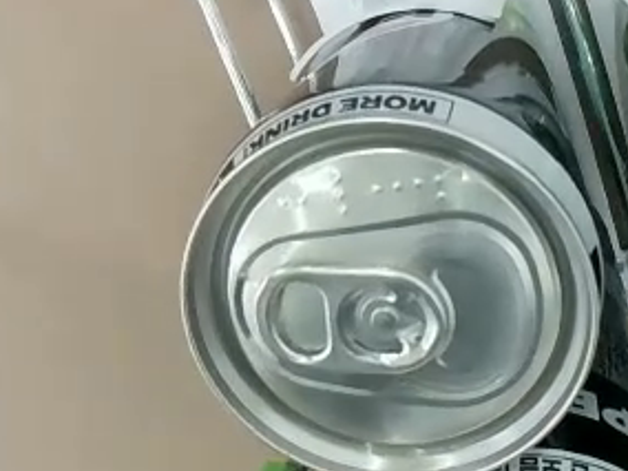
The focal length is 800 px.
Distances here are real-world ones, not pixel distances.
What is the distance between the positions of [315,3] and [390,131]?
0.462 ft

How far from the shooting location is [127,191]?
0.271 metres

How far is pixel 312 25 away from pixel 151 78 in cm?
5.7

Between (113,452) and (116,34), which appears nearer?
(116,34)

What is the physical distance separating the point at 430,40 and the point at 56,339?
222 millimetres

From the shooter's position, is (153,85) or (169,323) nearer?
(153,85)

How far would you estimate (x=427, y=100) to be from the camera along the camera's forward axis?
0.093 m

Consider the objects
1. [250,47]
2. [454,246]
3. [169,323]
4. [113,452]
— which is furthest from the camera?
[113,452]

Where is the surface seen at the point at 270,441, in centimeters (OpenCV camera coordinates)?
(-0.6, 2.9, 10.9)

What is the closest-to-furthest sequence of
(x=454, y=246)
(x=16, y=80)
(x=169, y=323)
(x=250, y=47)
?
(x=454, y=246)
(x=250, y=47)
(x=16, y=80)
(x=169, y=323)

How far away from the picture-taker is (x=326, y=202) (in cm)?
9.6

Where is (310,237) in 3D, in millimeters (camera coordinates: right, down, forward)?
(0, 0, 98)

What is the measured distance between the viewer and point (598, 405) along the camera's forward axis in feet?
0.400

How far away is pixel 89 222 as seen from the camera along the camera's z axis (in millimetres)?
279

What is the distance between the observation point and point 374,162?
0.093m

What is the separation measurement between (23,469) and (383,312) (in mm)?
301

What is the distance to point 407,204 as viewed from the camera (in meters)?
0.093

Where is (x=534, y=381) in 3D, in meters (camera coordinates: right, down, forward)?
(0.028, 0.019, 0.098)

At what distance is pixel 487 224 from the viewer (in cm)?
9.1

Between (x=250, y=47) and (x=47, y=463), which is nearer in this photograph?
(x=250, y=47)

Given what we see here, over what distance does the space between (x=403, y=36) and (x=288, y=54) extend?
0.342 ft

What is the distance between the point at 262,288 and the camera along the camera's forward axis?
0.101m

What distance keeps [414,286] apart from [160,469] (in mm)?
257
